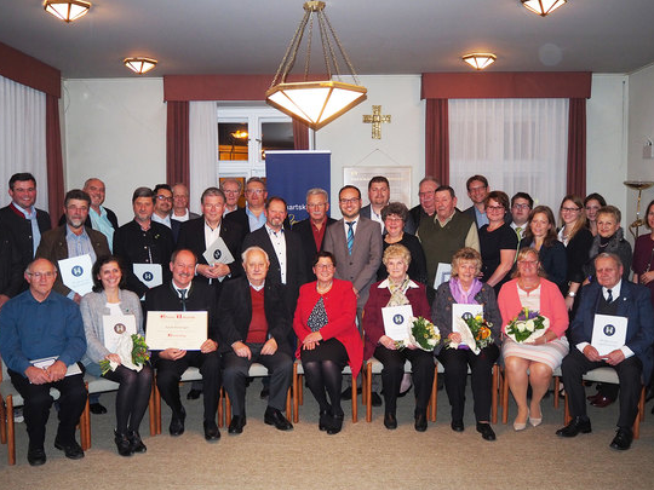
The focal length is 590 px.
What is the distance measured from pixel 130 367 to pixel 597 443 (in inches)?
141

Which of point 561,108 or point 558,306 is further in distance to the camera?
point 561,108

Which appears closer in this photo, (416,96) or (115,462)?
(115,462)

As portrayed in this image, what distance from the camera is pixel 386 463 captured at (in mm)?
4092

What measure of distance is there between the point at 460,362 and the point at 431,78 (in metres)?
4.77

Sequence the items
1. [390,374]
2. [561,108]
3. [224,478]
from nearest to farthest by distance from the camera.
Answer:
[224,478] < [390,374] < [561,108]

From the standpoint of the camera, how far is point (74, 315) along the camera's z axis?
4429 millimetres

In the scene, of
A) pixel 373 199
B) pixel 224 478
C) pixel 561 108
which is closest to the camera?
pixel 224 478

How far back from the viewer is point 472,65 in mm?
7311

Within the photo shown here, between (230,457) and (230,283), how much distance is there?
1406 millimetres

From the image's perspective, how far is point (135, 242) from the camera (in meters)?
5.39

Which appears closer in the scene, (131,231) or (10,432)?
(10,432)

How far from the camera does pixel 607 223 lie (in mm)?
5010

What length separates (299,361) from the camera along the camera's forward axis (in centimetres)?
499

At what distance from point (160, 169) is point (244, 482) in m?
5.82

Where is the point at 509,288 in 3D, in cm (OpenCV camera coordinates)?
(155, 37, 500)

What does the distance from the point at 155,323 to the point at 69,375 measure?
0.72 m

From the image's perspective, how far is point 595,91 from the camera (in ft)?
27.7

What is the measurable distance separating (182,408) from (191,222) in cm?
170

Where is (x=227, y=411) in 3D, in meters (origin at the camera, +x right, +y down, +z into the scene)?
(-0.84, 1.40, 4.93)

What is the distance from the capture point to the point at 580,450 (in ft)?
14.1

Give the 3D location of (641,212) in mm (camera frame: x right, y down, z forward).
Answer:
(4375, -455, 8172)

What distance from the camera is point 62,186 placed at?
7948 mm
